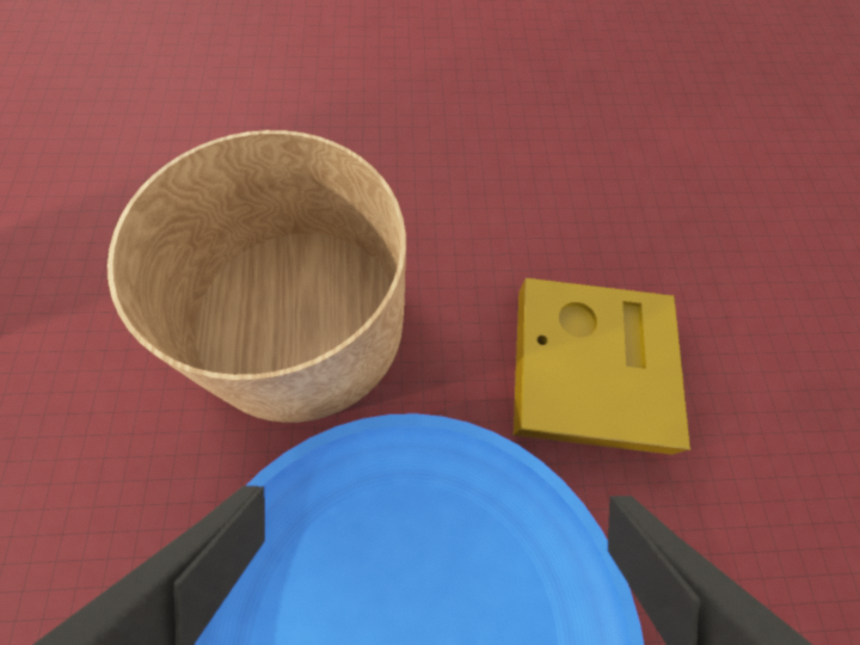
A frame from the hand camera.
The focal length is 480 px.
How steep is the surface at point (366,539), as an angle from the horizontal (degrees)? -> 0
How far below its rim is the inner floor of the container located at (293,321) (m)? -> 0.06
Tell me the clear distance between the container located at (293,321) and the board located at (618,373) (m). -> 0.05
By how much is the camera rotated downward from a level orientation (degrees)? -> 67
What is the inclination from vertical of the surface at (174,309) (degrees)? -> 1
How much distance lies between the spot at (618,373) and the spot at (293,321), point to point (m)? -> 0.14
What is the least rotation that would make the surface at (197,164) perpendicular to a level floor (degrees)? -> 0
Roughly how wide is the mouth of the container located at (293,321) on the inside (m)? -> 0.09
